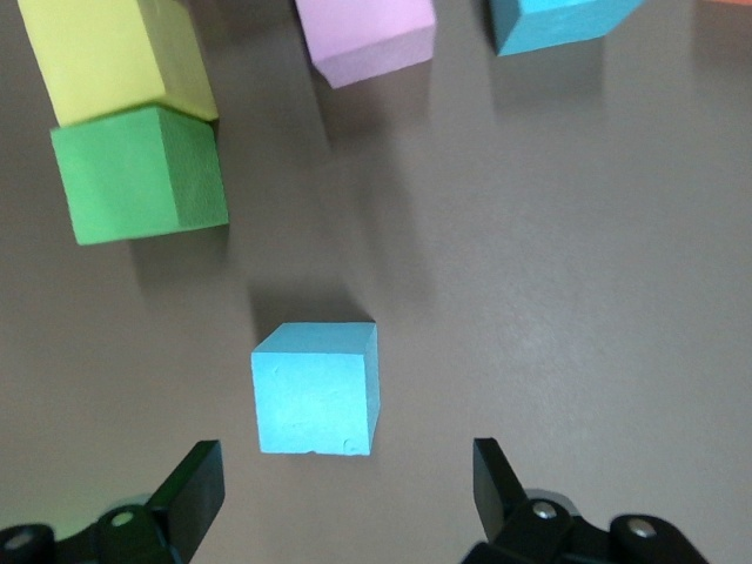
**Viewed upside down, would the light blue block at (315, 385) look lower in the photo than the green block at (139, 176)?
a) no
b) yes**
a)

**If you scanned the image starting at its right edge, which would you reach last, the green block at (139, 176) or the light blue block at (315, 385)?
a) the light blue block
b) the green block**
b)

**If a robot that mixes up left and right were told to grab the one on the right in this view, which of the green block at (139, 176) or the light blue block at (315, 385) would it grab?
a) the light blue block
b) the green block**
b)

